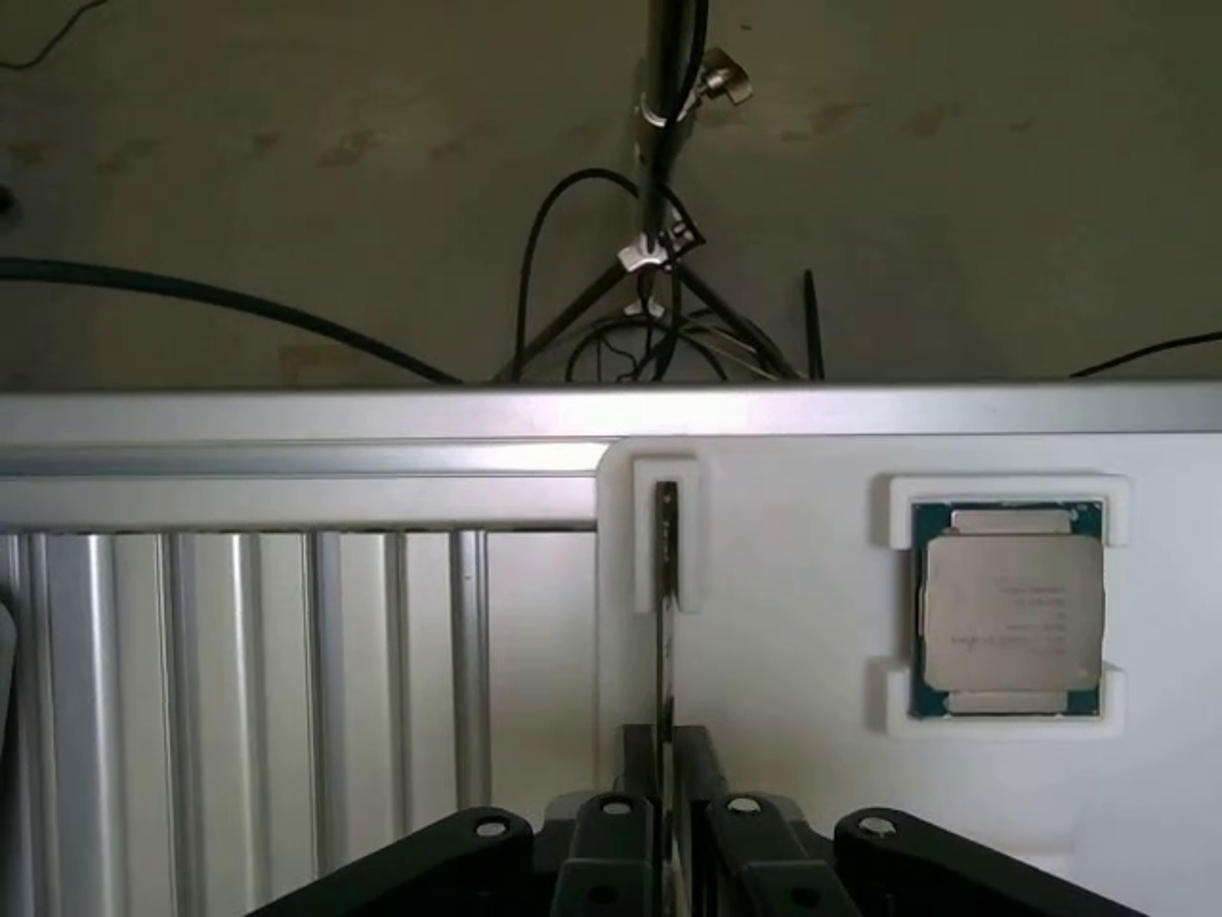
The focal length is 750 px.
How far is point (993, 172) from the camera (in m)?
1.027
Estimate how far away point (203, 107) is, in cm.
104.5
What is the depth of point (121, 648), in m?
0.203
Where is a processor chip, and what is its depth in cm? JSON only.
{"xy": [1007, 577], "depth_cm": 17.8}
